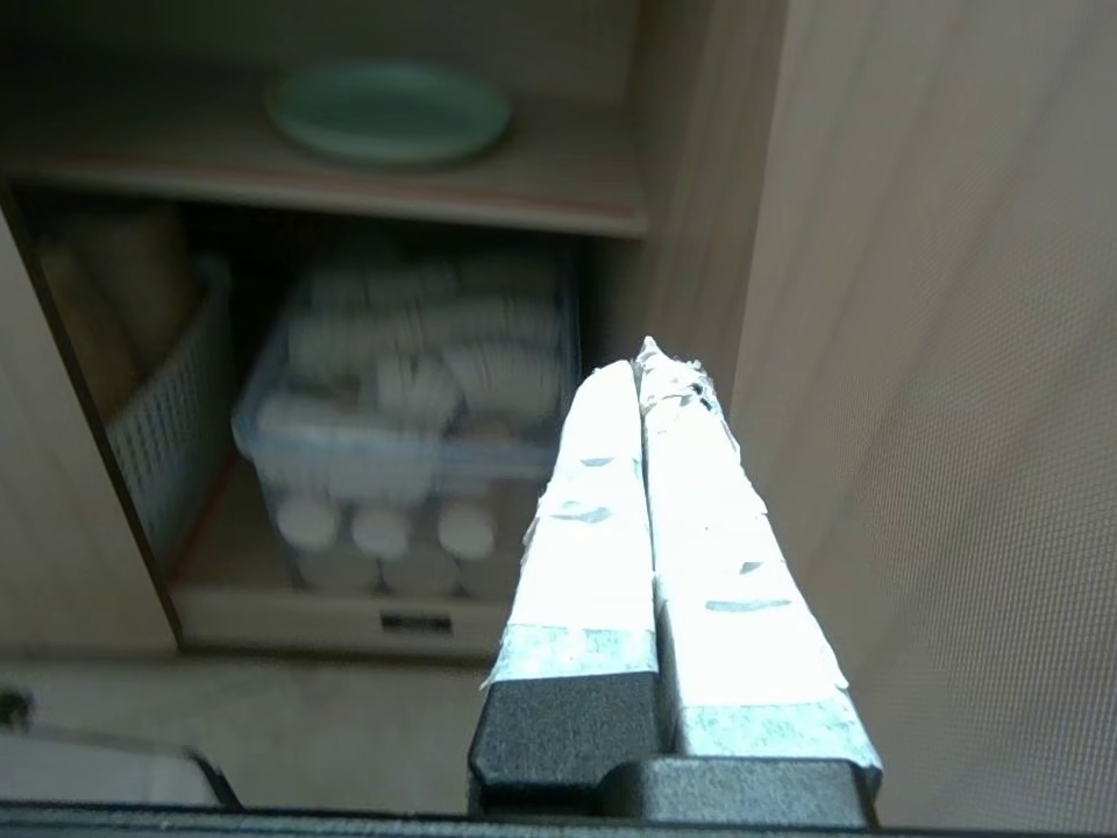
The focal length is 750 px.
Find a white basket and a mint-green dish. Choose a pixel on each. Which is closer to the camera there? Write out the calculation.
White basket: pixel (168, 432), depth ≈ 73.0 cm
Mint-green dish: pixel (369, 112), depth ≈ 64.5 cm
Compare the depths: 64.5 < 73.0
Answer: mint-green dish
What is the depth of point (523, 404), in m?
0.747
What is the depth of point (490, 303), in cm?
81.0
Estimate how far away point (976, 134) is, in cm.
19.6
